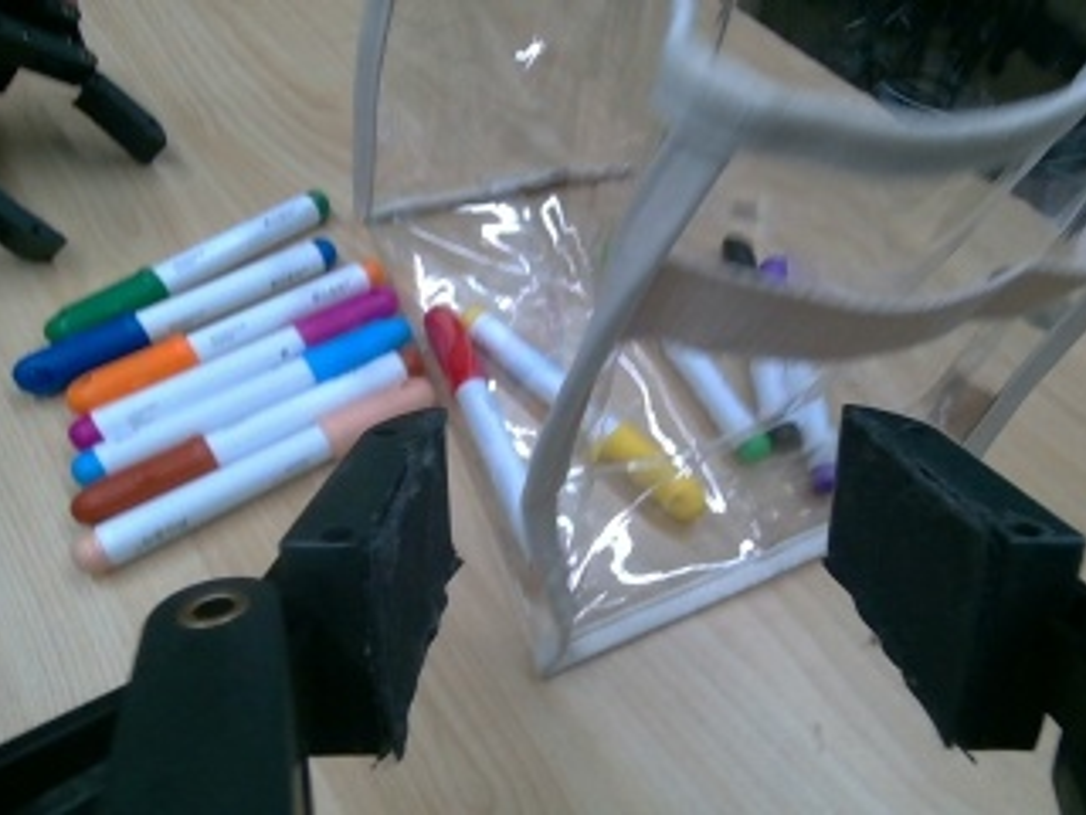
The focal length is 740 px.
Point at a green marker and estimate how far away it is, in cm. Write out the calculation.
Position in the image: (157, 280)
Opposite edges: (46, 335), (328, 201)
Size in the image = √((328 − 46)² + (335 − 201)²) = 312 px
Actual size ≈ 13.2 cm
Distance from the camera = focal length × actual size ÷ size in the image = 740 × 13.2 ÷ 312 = 31.3 cm
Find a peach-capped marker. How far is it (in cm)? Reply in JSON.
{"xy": [127, 534], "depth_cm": 24.6}
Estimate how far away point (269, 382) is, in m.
0.289
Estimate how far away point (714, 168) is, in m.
0.110
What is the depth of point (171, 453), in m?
0.264
